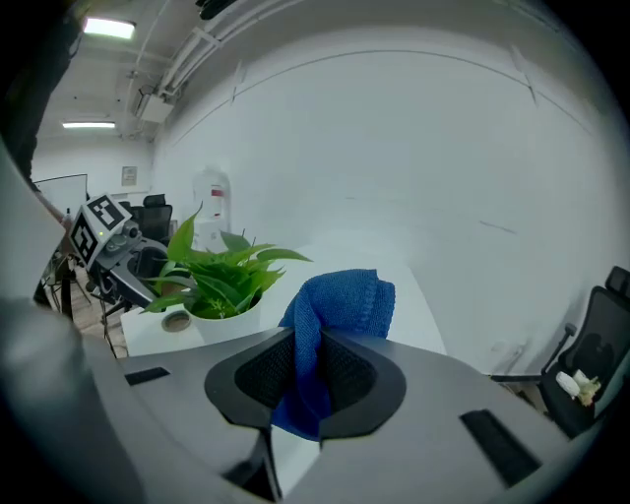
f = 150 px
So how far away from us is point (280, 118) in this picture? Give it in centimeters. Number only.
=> 82.6
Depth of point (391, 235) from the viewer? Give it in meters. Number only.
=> 0.732
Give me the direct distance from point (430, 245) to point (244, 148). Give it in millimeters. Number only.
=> 1467
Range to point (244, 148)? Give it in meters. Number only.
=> 1.012
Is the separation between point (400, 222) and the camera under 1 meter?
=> yes
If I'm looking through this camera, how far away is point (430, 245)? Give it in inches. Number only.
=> 25.5
